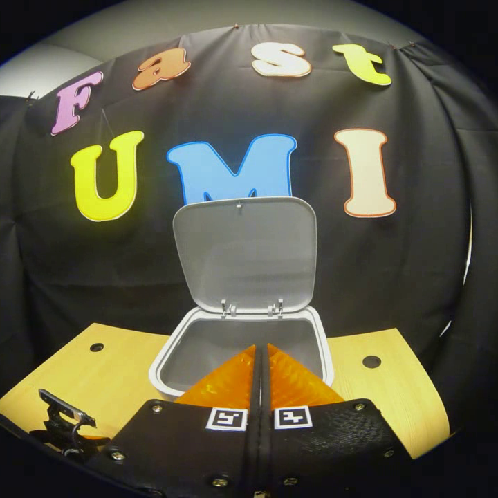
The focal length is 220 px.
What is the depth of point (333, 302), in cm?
63.2
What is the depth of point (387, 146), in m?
0.49
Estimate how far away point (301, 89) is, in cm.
43.4
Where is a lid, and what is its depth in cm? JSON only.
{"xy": [243, 237], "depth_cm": 28.6}
